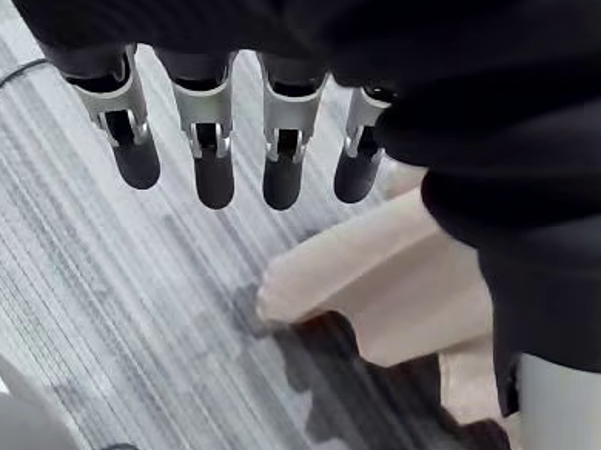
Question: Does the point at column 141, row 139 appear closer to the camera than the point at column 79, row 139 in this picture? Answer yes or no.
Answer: yes

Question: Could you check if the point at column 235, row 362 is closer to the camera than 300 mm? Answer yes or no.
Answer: no

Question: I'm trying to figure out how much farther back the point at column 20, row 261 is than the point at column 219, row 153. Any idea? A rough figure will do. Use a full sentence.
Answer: Depth-wise, the point at column 20, row 261 exceeds the point at column 219, row 153 by 396 mm.

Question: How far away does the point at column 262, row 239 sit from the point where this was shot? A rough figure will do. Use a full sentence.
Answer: The camera is separated from the point at column 262, row 239 by 671 mm.

